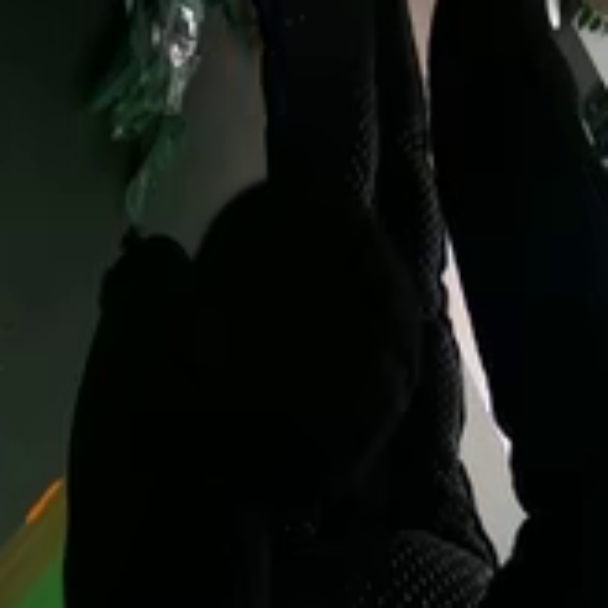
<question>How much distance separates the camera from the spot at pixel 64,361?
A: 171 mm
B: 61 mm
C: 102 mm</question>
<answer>A</answer>
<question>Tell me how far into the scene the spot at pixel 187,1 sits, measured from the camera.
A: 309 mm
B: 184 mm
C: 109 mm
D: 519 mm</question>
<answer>C</answer>
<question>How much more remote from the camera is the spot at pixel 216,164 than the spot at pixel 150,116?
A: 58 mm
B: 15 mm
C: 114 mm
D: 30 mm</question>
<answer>A</answer>
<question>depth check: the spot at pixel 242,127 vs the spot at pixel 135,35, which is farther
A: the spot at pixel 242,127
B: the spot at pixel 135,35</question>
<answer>A</answer>
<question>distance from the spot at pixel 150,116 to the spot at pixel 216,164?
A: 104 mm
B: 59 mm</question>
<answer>B</answer>
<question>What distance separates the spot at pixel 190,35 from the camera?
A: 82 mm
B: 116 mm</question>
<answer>B</answer>
